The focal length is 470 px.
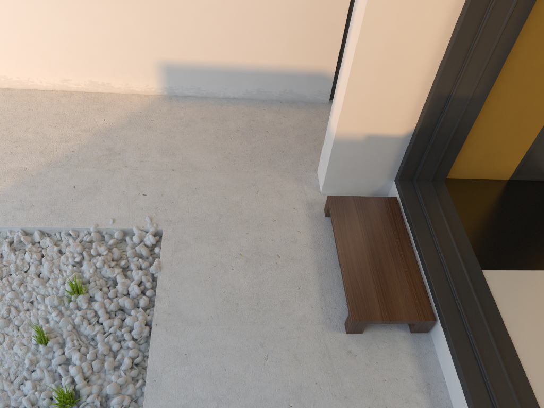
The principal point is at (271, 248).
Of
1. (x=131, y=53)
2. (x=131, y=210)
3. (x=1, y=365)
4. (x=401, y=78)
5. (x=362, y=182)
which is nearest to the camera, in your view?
(x=1, y=365)

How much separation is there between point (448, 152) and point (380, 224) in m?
0.48

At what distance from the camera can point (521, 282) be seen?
201cm

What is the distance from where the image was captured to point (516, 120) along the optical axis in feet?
7.03

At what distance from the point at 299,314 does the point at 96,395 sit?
0.83 metres

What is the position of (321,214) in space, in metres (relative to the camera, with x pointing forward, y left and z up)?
(2.34, -0.25, 0.17)

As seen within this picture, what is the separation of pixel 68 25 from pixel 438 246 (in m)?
2.21

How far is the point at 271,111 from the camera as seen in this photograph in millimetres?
2847

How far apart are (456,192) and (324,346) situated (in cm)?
108

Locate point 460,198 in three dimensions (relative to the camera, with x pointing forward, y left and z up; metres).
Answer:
(2.31, -0.93, 0.24)

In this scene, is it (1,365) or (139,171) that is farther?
(139,171)

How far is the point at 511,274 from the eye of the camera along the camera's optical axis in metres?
2.03

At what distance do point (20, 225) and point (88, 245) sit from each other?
32 centimetres

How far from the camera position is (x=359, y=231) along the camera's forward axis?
2.15 metres

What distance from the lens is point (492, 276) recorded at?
201cm

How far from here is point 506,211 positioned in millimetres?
2281

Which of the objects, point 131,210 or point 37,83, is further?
point 37,83

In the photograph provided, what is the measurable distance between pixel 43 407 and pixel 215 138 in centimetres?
161

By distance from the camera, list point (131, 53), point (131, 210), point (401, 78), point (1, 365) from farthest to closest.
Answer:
1. point (131, 53)
2. point (131, 210)
3. point (401, 78)
4. point (1, 365)

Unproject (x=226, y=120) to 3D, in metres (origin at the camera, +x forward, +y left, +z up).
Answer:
(2.75, 0.27, 0.75)

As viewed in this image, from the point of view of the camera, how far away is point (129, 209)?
2241 millimetres

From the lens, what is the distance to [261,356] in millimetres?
1822

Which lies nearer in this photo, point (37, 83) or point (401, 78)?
point (401, 78)
